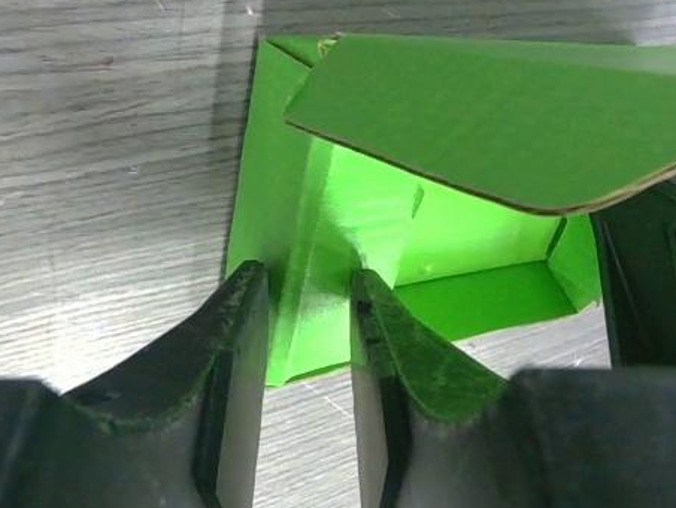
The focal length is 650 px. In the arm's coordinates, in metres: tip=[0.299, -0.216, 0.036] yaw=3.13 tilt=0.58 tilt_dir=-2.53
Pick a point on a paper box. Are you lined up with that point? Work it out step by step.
Paper box: at (379, 187)
Going straight down, the gripper lands at: (306, 276)
Gap right in the image ~ 0.015 m
Gap up in the image ~ 0.023 m
Image right, in the arm's axes = (cos(yaw), sin(yaw)) = (cos(3.13), sin(3.13)) = (-1.000, 0.012)
Image up, in the arm's axes = (-sin(yaw), cos(yaw)) = (-0.012, -1.000)
Move = gap right * image right + gap up * image up = 0.015 * (-1.000, 0.012) + 0.023 * (-0.012, -1.000) = (-0.015, -0.023) m
Goal = tip + move = (0.299, -0.216) + (-0.015, -0.023) = (0.284, -0.239) m
Distance to move = sqrt((-0.015)**2 + (-0.023)**2) = 0.027 m
Lined up (within 0.02 m)? 0.027 >= 0.02, so no
